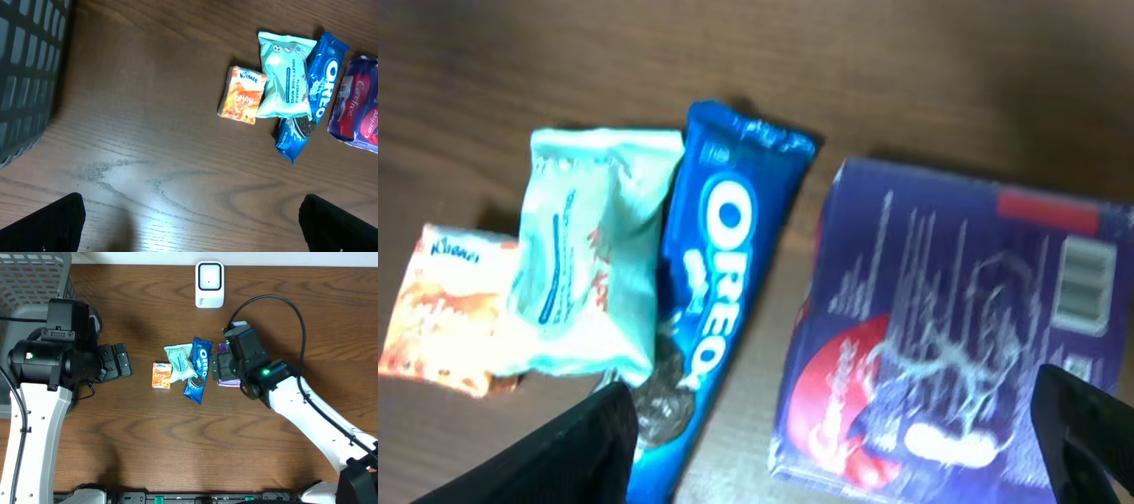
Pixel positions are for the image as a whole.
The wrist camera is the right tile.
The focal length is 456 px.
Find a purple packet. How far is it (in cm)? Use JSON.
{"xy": [967, 322], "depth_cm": 15.8}
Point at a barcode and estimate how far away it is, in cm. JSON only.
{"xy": [1086, 281], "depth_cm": 16.1}
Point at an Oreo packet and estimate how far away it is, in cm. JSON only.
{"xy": [711, 303], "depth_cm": 20.2}
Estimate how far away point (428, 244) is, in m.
0.209
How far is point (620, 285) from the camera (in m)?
0.190
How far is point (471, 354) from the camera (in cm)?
20.1
